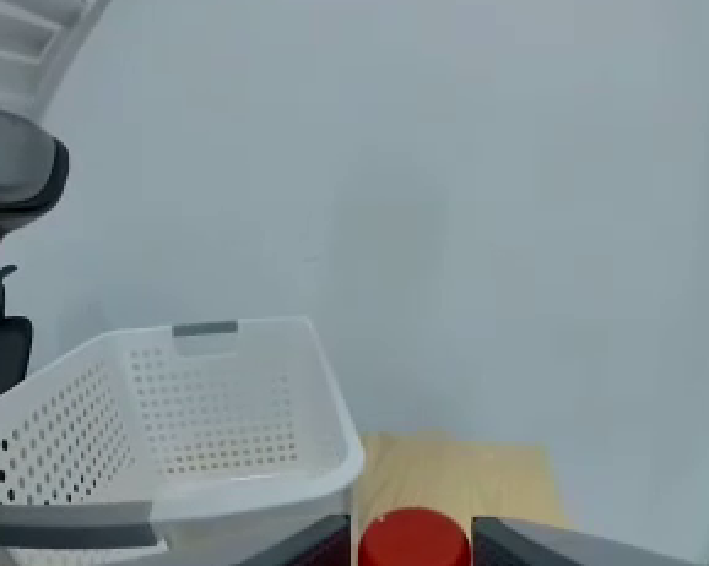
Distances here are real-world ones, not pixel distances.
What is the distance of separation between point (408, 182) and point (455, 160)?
0.114 metres

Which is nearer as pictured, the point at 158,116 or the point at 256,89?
the point at 256,89

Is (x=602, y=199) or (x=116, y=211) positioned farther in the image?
(x=116, y=211)

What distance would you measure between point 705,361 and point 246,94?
51.87 inches

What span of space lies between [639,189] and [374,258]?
619 millimetres

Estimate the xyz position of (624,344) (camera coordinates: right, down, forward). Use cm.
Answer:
(61.3, 12.8, 70.3)

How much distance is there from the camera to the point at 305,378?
47.1 centimetres

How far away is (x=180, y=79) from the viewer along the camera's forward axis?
97.6cm

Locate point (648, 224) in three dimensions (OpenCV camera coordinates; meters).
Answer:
(0.634, -0.149, 0.663)

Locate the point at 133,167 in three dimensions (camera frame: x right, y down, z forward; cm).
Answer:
(-66.6, -35.5, 105.9)

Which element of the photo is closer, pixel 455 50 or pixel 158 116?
pixel 455 50

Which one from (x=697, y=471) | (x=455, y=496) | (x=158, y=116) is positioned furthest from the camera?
(x=158, y=116)

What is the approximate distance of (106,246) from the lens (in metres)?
1.132

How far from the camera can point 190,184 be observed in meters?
0.999

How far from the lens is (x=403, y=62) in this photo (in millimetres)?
793

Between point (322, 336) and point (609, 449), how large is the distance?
0.789m

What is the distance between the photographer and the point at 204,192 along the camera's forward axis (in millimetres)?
987

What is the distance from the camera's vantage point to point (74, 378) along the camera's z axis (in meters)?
0.332

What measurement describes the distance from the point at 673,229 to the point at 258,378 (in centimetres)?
87.6

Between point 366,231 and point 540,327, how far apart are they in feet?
1.498

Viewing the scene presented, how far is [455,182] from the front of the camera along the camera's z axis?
790mm

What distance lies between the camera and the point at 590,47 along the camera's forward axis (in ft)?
2.166

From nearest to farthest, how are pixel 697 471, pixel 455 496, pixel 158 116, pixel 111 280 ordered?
pixel 455 496 → pixel 697 471 → pixel 158 116 → pixel 111 280
